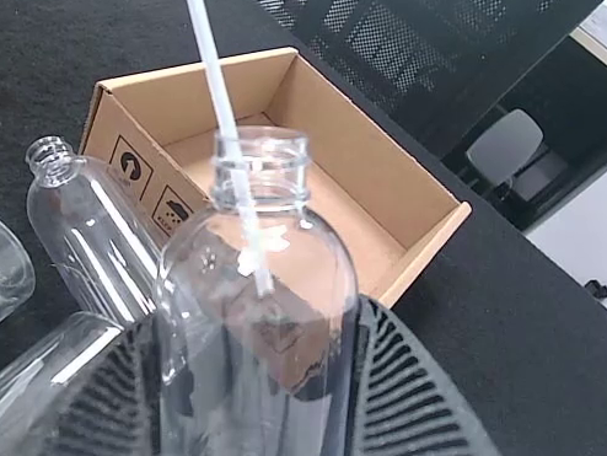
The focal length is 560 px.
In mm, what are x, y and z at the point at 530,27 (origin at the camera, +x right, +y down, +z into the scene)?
(213, -189, 534)

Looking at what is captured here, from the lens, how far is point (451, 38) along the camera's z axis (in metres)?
0.586

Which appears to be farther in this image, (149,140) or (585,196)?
(585,196)

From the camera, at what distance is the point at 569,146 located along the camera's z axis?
1.487 metres

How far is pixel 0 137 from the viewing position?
266mm

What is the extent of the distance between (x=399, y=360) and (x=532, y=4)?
1.670 ft

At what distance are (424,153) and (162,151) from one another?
28.0cm

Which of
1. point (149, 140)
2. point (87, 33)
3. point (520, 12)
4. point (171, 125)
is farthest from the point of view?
point (520, 12)

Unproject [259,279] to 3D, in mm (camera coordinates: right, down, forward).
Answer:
(-10, 11, 122)

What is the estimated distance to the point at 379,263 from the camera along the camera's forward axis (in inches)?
13.62

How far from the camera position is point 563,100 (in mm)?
1448

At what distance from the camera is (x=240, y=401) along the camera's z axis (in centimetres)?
12.2

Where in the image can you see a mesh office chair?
[438,21]

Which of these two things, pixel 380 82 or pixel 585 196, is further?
pixel 585 196

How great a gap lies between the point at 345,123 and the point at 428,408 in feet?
0.886

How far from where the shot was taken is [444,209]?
1.124 feet

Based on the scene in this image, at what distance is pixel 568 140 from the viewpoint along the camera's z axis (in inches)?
58.35

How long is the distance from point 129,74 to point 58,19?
0.058m
